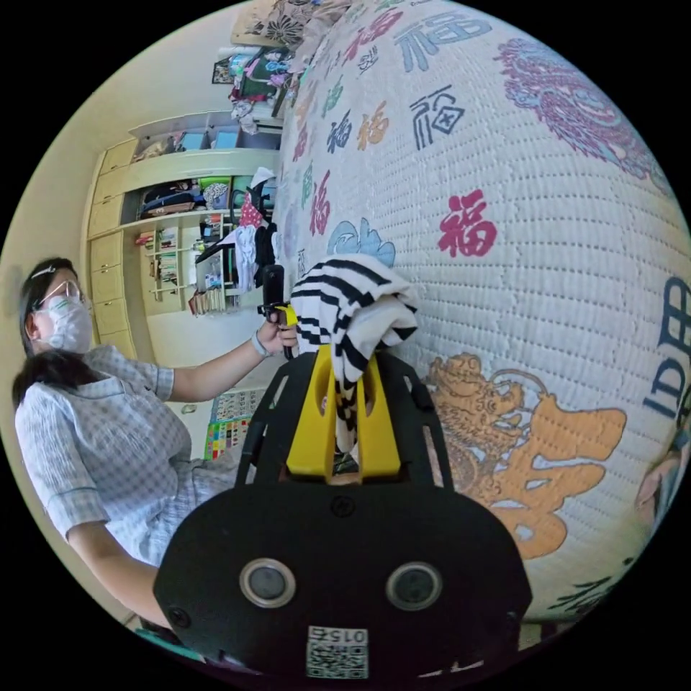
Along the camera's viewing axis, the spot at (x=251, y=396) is 82.5 inches out.
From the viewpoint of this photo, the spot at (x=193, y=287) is 85.1 inches away.
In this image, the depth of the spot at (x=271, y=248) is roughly 26.1 inches.
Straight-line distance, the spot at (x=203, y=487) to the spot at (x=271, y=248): 29.8 inches.
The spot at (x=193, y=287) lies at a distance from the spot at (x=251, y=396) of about 66.1 inches.
